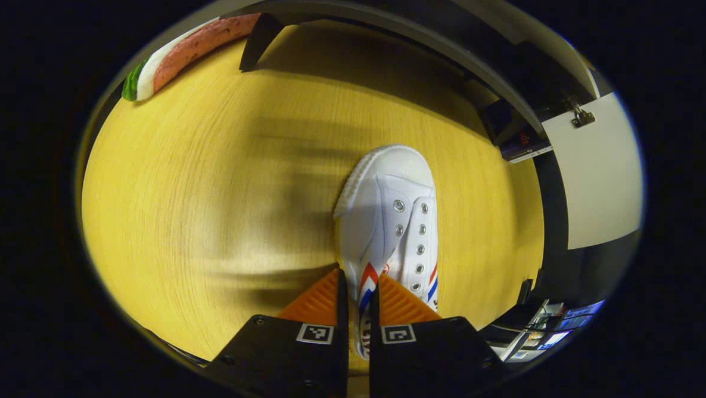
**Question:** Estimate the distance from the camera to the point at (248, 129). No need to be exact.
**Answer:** The point at (248, 129) sits about 14 centimeters away.

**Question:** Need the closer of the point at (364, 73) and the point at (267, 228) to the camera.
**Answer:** The point at (267, 228) sits closer.

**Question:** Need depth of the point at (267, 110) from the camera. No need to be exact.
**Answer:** It's 15 centimeters away.

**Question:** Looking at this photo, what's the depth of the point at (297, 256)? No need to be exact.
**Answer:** Close to 14 centimeters.

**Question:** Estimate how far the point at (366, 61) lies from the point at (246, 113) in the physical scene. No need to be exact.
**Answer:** Just about 20 centimeters.

